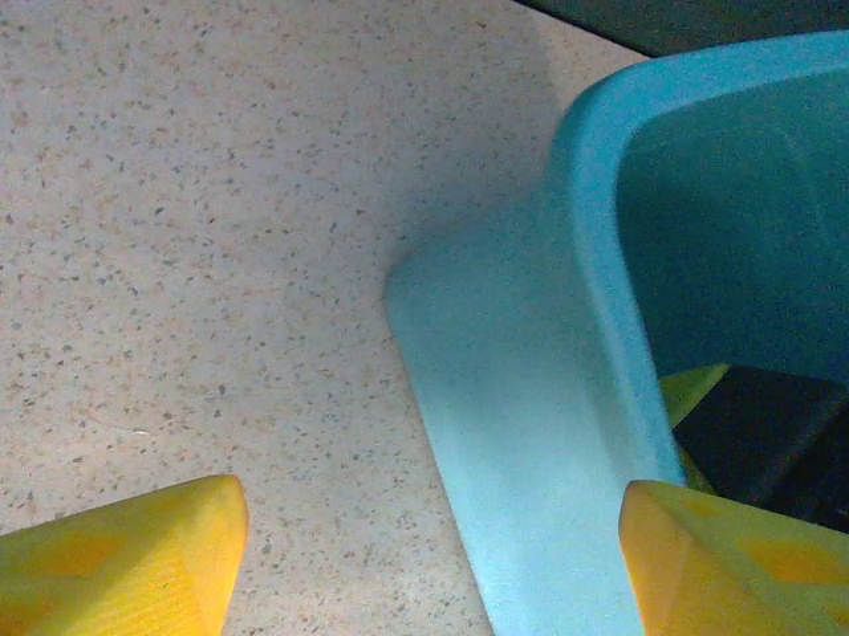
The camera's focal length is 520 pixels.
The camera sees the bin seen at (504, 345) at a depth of 0.19 m.
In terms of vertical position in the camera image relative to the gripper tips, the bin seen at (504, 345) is further up.
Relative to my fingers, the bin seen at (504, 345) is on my right.
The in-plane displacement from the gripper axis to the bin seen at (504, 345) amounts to 0.03 m right and 0.02 m down.
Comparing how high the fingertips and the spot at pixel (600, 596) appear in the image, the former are higher.
